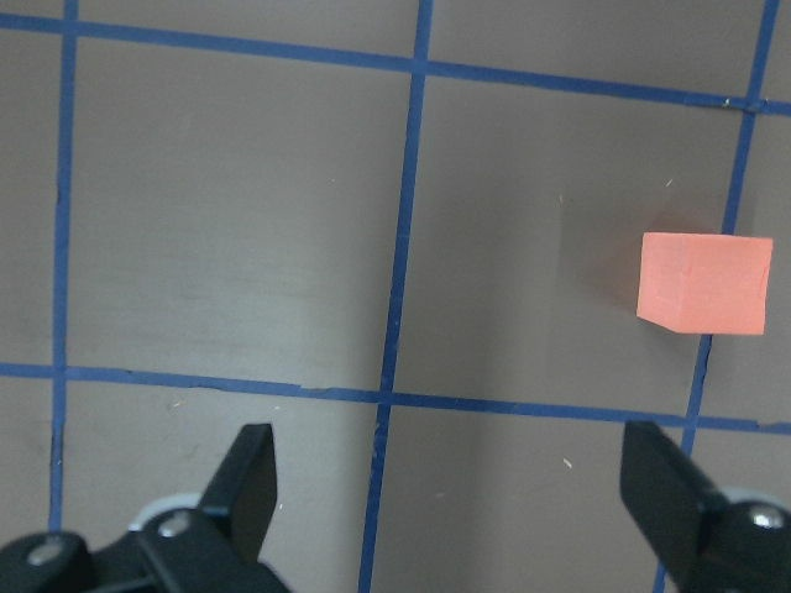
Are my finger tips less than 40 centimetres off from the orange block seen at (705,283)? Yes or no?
yes
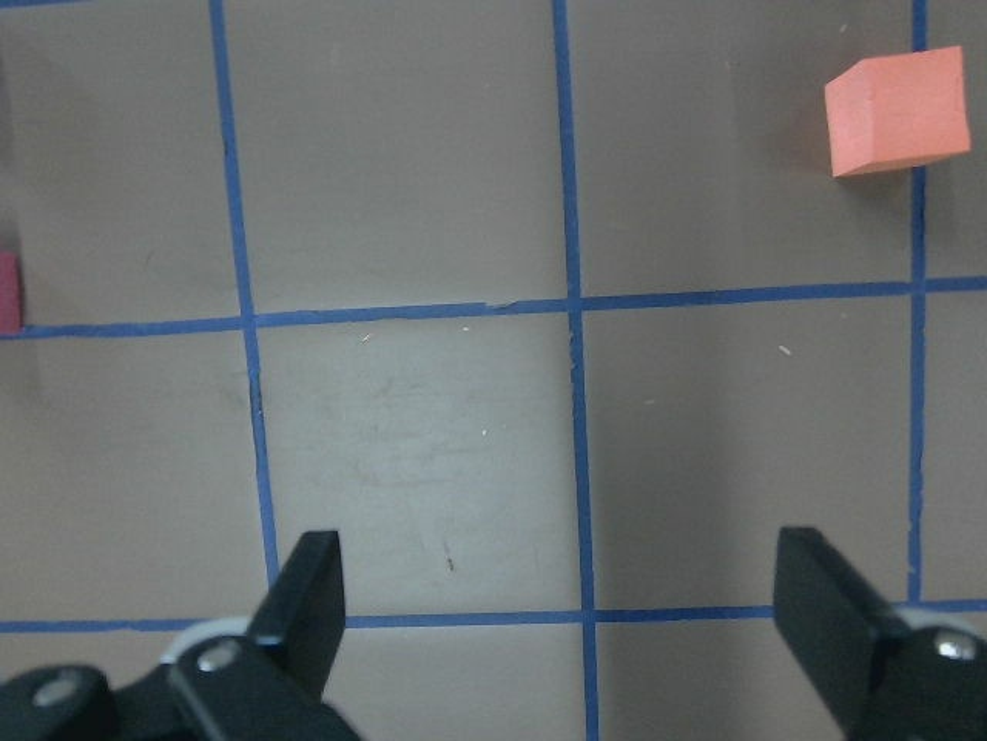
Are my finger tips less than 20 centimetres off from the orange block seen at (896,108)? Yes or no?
no
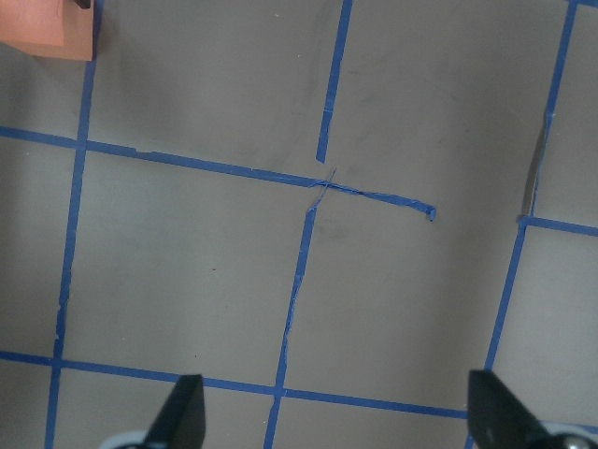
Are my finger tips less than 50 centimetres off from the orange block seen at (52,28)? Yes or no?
yes
